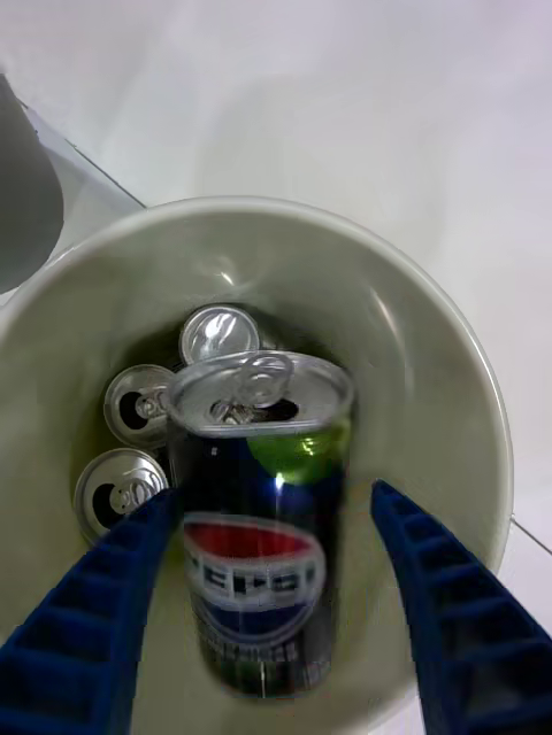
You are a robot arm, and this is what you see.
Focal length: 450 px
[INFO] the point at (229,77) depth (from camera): 39.9 centimeters.
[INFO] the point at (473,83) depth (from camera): 43.2 centimeters.
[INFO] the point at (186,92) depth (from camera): 39.4 centimeters.
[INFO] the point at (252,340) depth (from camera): 28.6 centimeters.
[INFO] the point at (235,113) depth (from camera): 39.9 centimeters.
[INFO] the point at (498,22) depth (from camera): 43.9 centimeters.
